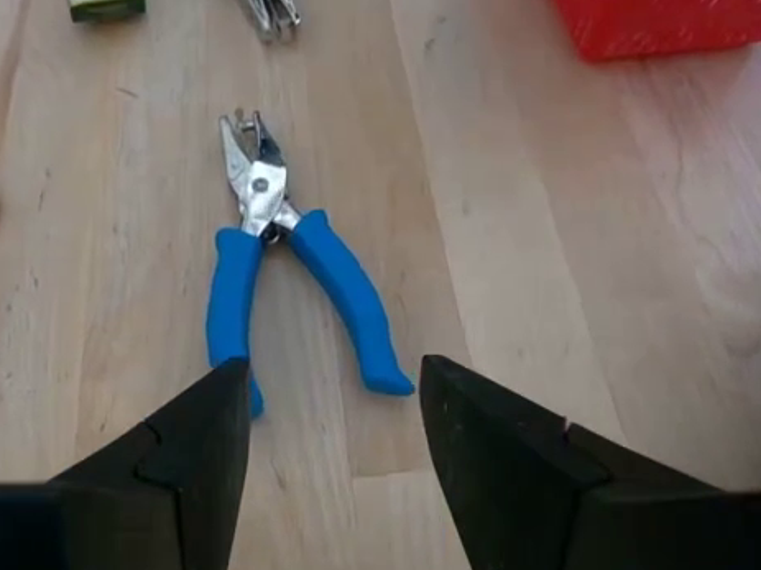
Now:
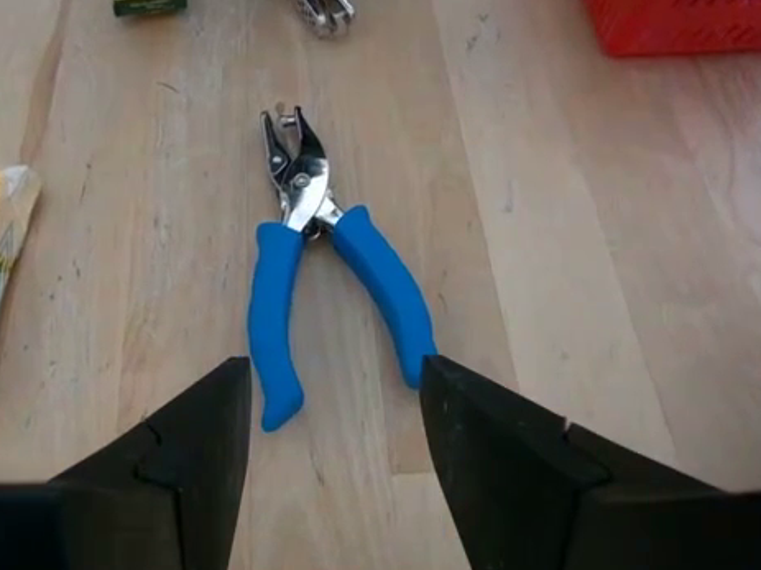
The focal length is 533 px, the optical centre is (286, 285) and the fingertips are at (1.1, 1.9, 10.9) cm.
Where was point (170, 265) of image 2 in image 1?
[129, 272]
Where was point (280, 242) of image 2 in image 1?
[239, 247]
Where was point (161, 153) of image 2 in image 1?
[121, 159]
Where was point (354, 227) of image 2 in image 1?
[312, 231]
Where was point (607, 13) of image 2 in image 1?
[580, 14]
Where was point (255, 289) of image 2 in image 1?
[214, 295]
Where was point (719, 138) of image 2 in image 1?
[668, 139]
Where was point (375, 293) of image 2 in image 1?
[334, 297]
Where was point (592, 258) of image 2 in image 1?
[547, 257]
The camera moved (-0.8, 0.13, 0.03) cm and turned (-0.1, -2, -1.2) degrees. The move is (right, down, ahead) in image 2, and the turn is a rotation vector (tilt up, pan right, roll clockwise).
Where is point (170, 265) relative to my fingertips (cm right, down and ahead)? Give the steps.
Match in image 1: (129, 272)
Lens distortion: small
With the camera's turn undone = (129, 272) rotated by (0.1, 2, 1.2) degrees = (149, 268)
Disparity in x = 149 - 170 = -21 px
Pixels from centre = 149 - 286 = -137 px
Depth = (focal length * move right - pixels from centre * move ahead) / disparity = (533 * (-0.8) - (-137) * 0.03) / (-21) = (-426.4 - (-4.11)) / (-21) = -422.29 / (-21) = 20.1 cm
Right of the camera = (x - centre x) * depth / focal length = (170 - 286) * 20.1 / 533 = -4.4 cm
Down from the camera = (y - centre y) * depth / focal length = (265 - 285) * 20.1 / 533 = -0.8 cm
Offset = (right, down, depth) - fingertips = (-4.4, -0.8, 20.1) - (1.1, 1.9, 10.9) = (-5.5, -2.7, 9.2) cm
Is that point where the fingertips would close? no
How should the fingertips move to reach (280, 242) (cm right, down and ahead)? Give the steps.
Match in image 1: (239, 247)
Lens distortion: small
With the camera's turn undone = (239, 247) rotated by (0.1, 2, 1.2) degrees = (259, 245)
Disparity in x = 259 - 280 = -21 px
Pixels from centre = 259 - 286 = -27 px
Depth = (focal length * move right - pixels from centre * move ahead) / disparity = (533 * (-0.8) - (-27) * 0.03) / (-21) = (-426.4 - (-0.81)) / (-21) = -425.59 / (-21) = 20.3 cm
Right of the camera = (x - centre x) * depth / focal length = (280 - 286) * 20.3 / 533 = -0.2 cm
Down from the camera = (y - centre y) * depth / focal length = (242 - 285) * 20.3 / 533 = -1.6 cm
Offset = (right, down, depth) - fingertips = (-0.2, -1.6, 20.3) - (1.1, 1.9, 10.9) = (-1.3, -3.5, 9.4) cm
Is that point where the fingertips would close? no
